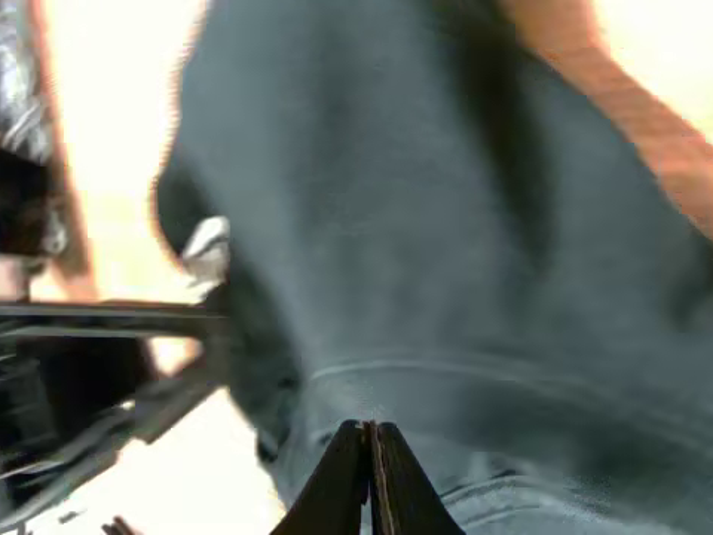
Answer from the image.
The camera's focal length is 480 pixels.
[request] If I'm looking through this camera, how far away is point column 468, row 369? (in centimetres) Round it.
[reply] 13
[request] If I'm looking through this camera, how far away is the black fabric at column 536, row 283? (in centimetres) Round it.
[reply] 12
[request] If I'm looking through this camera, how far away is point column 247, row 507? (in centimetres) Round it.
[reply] 28
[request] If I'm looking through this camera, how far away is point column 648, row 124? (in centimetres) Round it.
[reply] 10
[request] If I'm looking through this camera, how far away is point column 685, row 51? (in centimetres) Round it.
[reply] 9
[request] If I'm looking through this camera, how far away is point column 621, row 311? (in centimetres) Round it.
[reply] 10
